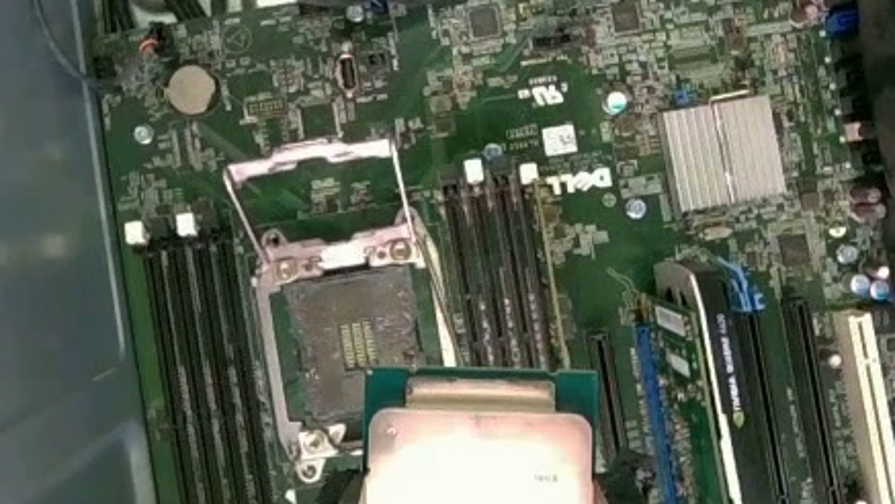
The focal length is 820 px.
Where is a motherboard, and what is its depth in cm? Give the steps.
Pixel: (615, 183)
Opposite edges: (140, 362), (882, 254)
Size in the image = √((882 - 140)² + (362 - 254)²) = 750 px
Physical size ≈ 30.7 cm
Distance = focal length · physical size / size in the image = 820 · 30.7 / 750 = 33.6 cm
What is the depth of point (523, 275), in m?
0.329
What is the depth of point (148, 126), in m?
0.335
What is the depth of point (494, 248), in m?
0.329
